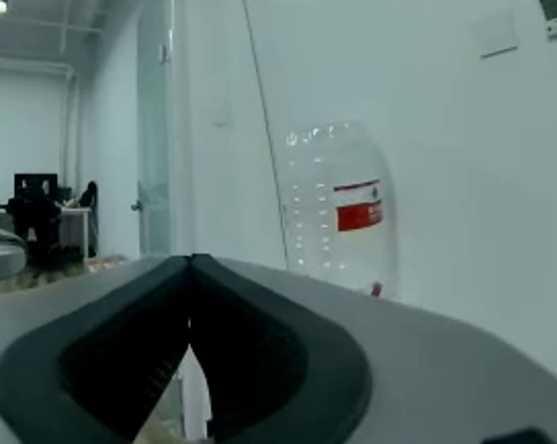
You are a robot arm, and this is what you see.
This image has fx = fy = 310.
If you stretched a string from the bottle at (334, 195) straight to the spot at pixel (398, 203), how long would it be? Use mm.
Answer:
240
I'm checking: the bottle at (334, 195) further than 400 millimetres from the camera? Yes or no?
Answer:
Yes
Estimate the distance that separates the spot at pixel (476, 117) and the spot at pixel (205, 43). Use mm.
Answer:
1060
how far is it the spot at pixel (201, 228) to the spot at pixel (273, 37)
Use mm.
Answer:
808
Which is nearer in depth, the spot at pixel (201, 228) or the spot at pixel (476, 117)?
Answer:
spot at pixel (476, 117)
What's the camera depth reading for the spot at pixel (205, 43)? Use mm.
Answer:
1162
